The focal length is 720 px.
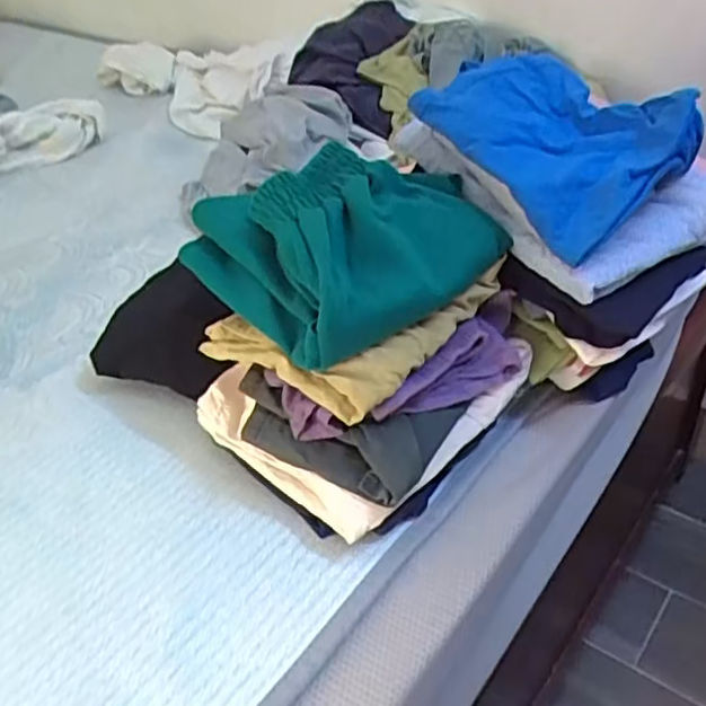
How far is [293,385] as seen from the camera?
0.49 m

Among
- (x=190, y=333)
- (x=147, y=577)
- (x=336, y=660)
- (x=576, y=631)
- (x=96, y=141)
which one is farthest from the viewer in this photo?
(x=96, y=141)

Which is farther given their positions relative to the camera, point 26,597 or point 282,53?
point 282,53

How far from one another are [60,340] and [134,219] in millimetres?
256

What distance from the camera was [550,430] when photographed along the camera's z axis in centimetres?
60.6

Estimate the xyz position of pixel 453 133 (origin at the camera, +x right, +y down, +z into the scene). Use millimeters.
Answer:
(79, -172, 567)

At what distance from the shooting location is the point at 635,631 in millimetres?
1018

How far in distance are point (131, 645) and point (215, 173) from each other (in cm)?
65.6

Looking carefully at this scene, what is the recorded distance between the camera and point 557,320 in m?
0.56

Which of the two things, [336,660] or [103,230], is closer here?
[336,660]

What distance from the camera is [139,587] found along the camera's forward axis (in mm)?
495

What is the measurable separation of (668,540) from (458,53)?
31.19 inches

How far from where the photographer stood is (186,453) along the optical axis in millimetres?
583

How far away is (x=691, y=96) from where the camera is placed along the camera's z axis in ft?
1.69

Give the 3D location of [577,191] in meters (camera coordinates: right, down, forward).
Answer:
(0.163, -0.117, 0.525)

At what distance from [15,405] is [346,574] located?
1.153ft

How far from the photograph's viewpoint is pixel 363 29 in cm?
104.7

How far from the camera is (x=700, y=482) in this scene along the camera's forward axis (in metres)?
1.21

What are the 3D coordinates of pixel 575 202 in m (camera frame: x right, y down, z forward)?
(0.161, -0.109, 0.522)

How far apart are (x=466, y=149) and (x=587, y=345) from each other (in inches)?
7.04

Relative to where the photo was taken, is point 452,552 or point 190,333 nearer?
point 452,552

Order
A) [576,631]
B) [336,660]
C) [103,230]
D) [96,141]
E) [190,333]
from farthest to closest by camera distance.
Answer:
[96,141] → [576,631] → [103,230] → [190,333] → [336,660]

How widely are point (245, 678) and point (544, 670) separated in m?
0.66
